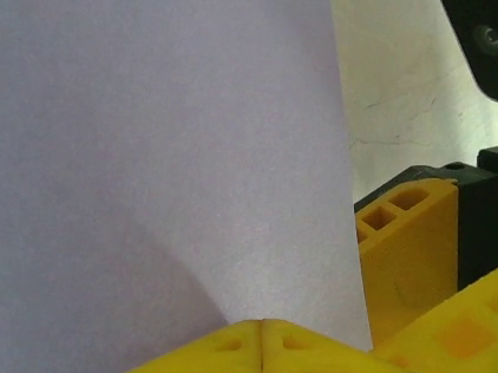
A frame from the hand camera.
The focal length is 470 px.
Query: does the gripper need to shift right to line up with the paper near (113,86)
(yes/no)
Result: No
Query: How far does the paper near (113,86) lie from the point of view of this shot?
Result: The paper near (113,86) sits about 8.8 cm away.
